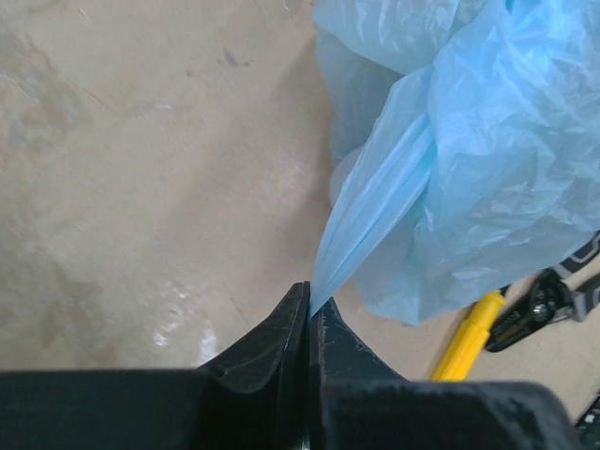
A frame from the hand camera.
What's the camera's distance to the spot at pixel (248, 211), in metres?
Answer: 0.27 metres
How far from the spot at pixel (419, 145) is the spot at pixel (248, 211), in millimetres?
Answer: 160 millimetres
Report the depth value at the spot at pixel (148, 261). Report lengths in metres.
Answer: 0.26 metres
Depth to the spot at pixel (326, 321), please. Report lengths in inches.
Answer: 4 inches
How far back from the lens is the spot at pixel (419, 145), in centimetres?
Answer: 13 centimetres
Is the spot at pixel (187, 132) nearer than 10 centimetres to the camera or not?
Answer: no
